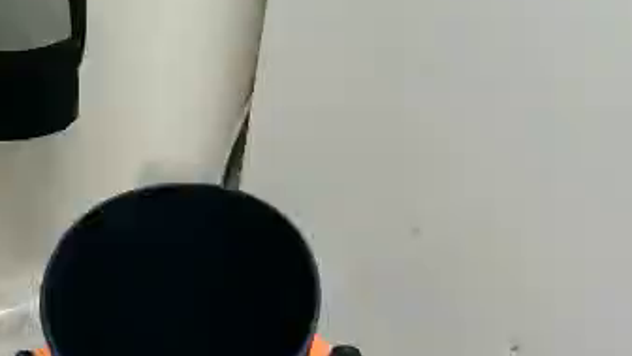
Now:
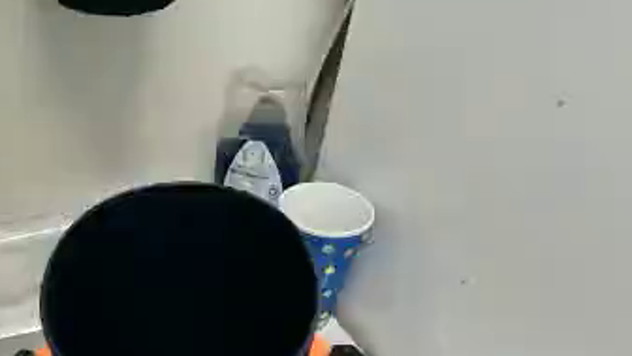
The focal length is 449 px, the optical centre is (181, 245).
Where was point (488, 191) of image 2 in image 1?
[368, 295]
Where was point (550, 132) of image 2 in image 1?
[410, 253]
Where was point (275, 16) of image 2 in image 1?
[181, 113]
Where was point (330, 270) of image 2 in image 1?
out of view
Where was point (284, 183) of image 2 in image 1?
hidden
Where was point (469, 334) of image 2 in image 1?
out of view
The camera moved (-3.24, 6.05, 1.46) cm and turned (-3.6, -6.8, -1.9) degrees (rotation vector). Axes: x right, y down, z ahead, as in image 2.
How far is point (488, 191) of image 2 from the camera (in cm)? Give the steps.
In image 1: (368, 295)
Lens distortion: small
Corrected for the turn = (368, 295) rotated by (3.6, 6.8, 1.9) degrees = (431, 276)
Disparity in y = 276 − 191 = 85 px
Pixels from centre = 276 − 245 = 31 px
Depth = (focal length × move down − pixels from centre × move ahead) ÷ disparity = (449 × 6.05 − 31 × 1.46) ÷ 85 = (2716.45 − 45.26) ÷ 85 = 2671.19 ÷ 85 = 31.4 cm
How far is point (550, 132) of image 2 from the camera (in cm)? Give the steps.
In image 1: (410, 253)
Lens distortion: small
Corrected for the turn = (410, 253) rotated by (3.6, 6.8, 1.9) degrees = (482, 233)
Disparity in y = 233 − 132 = 101 px
Pixels from centre = 233 − 245 = -12 px
Depth = (focal length × move down − pixels from centre × move ahead) ÷ disparity = (449 × 6.05 − (-12) × 1.46) ÷ 101 = (2716.45 − (-17.52)) ÷ 101 = 2733.97 ÷ 101 = 27.1 cm
